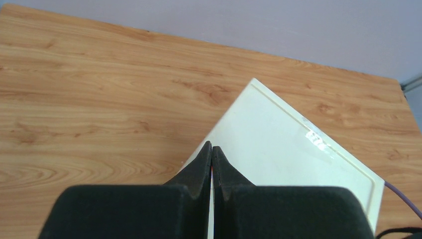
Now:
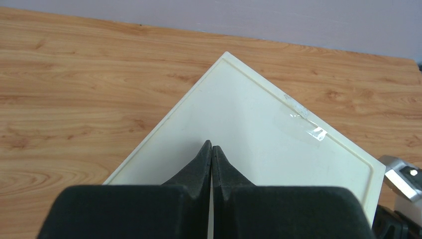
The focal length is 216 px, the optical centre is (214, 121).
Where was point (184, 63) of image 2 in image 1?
[188, 70]
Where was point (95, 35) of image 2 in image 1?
[105, 38]
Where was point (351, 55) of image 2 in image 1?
[342, 72]
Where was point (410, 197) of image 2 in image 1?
moved
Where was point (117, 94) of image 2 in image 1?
[124, 96]
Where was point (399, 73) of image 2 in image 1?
[384, 91]
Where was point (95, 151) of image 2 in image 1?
[101, 149]
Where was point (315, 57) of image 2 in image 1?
[309, 72]
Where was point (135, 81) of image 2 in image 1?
[141, 84]
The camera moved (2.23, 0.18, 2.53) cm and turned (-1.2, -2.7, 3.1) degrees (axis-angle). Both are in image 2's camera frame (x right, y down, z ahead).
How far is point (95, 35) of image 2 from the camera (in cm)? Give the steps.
Match in image 1: (105, 38)
Lens distortion: small
With the camera's turn undone = (105, 38) rotated by (1.2, 2.7, -3.1) degrees = (112, 40)
Shift in x = 112 - 95 = 17 px
Pixels from centre = 112 - 214 = -102 px
Depth = (focal length * move right - pixels from centre * move ahead) / shift = (216 * 2.23 - (-102) * 2.53) / 17 = (481.68 - (-258.06)) / 17 = 739.74 / 17 = 43.5 cm
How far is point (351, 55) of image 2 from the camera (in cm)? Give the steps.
Match in image 1: (342, 72)
Lens distortion: small
With the camera's turn undone = (342, 72) rotated by (1.2, 2.7, -3.1) degrees = (354, 58)
Shift in x = 354 - 351 = 3 px, too small to triangulate
Depth: about 61.0 cm
